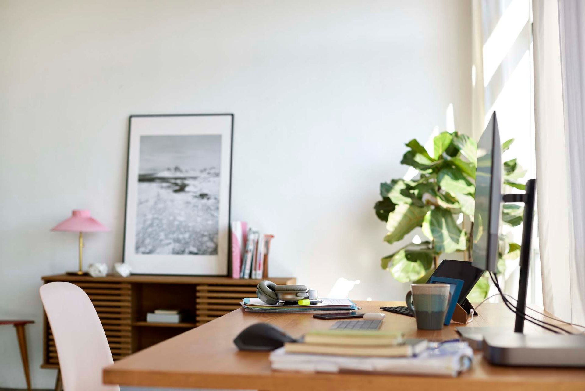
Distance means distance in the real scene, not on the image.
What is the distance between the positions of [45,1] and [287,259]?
2995mm

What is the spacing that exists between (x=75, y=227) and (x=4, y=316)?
1.11 m

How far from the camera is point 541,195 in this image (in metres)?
2.61

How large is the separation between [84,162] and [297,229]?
5.99 feet

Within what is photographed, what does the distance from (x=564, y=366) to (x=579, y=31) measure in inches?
70.6

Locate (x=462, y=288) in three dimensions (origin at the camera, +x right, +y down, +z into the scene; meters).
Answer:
(0.51, 0.28, 1.61)

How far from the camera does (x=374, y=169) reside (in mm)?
3971

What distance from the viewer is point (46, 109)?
442 cm

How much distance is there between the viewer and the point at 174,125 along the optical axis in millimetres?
4207

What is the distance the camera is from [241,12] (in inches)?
167

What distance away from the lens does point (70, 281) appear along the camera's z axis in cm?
382

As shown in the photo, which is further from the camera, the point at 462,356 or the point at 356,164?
the point at 356,164

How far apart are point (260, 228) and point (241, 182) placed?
15.1 inches

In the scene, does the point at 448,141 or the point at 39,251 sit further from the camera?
the point at 39,251

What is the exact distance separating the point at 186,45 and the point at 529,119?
2.61 m

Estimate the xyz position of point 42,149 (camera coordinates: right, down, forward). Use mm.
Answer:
(-2047, -380, 4398)

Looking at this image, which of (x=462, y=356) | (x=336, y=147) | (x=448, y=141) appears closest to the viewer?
(x=462, y=356)

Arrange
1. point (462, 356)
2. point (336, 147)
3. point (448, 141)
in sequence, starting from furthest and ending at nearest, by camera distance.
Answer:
point (336, 147), point (448, 141), point (462, 356)

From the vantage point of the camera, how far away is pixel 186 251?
408 centimetres

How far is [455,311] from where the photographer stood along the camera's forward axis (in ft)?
5.05

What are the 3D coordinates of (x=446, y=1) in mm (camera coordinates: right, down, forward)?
(1140, -1435, 3980)

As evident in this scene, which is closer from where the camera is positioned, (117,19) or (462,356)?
(462,356)

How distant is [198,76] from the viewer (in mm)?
4250
